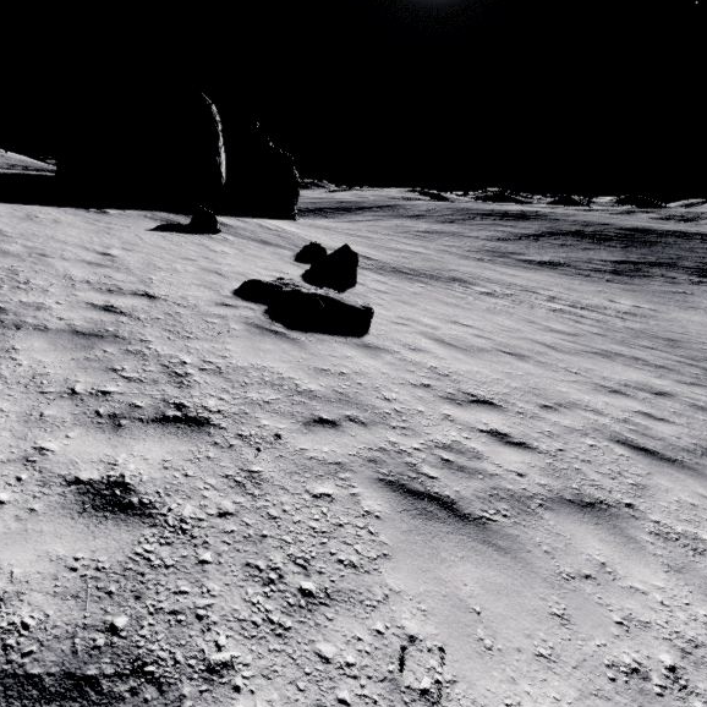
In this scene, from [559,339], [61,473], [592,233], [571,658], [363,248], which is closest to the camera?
[571,658]

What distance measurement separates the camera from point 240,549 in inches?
98.8

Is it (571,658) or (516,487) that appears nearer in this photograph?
(571,658)

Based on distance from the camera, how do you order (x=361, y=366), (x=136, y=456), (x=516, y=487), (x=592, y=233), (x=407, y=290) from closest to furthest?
(x=136, y=456)
(x=516, y=487)
(x=361, y=366)
(x=407, y=290)
(x=592, y=233)

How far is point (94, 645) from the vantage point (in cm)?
186

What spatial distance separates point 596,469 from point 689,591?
171cm

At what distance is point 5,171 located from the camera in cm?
2285

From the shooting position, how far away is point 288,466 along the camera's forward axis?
11.1 feet

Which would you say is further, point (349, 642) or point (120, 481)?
point (120, 481)

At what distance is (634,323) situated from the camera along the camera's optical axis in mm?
17813

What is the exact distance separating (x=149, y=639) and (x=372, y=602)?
120 centimetres

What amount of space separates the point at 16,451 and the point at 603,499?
5251 millimetres

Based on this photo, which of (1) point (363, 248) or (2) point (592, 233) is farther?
(2) point (592, 233)

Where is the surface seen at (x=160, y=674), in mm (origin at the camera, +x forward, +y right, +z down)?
(1818, -873, 1449)

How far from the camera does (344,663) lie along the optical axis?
2.05 metres

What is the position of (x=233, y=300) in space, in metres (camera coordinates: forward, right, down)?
(7.76, -2.41, -1.08)

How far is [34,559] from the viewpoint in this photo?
7.04 feet

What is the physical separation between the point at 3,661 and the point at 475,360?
7707 millimetres

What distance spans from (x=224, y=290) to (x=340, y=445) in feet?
18.5

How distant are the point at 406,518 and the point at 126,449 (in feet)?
7.46

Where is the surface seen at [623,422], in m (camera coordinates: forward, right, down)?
(6.60, 4.47, 1.13)

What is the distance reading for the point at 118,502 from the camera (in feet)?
8.60

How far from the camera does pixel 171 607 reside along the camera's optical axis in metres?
2.09
